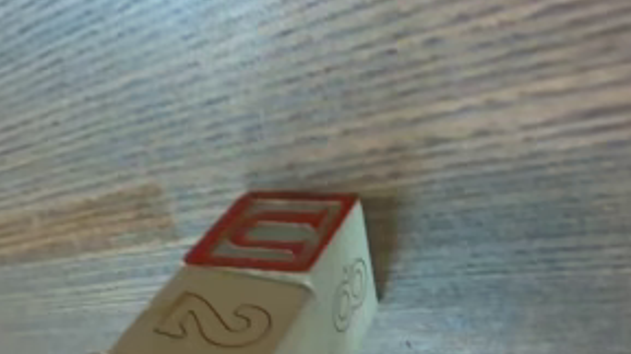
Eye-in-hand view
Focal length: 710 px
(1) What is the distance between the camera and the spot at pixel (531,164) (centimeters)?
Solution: 13.8 cm
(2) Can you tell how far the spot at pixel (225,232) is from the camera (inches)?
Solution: 5.9 in
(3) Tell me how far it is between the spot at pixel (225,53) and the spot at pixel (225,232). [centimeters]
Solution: 3.8 cm
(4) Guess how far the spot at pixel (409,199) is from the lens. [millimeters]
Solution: 151 mm
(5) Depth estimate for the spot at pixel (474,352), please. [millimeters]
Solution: 165 mm
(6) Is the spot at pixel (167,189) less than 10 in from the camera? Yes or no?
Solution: Yes
